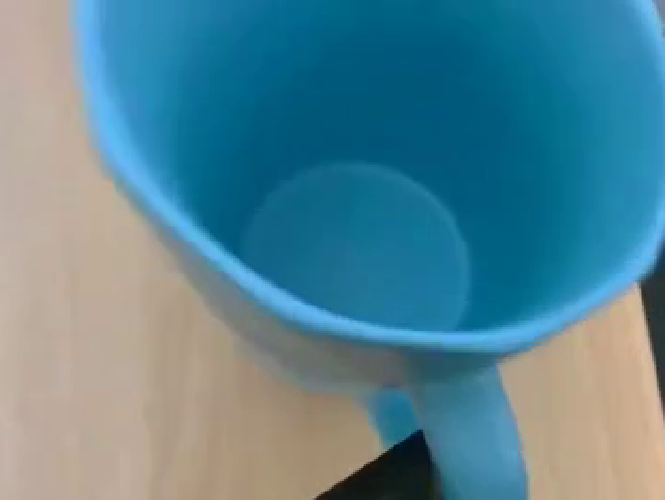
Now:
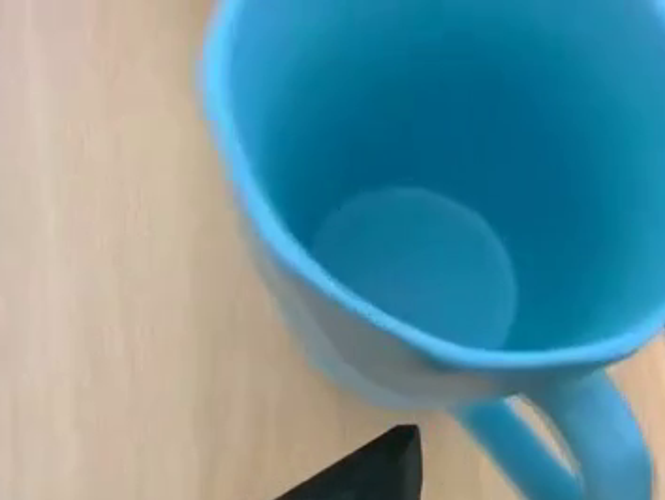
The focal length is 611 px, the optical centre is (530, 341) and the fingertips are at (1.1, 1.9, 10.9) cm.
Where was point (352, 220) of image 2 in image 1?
[287, 202]
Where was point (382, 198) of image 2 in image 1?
[320, 175]
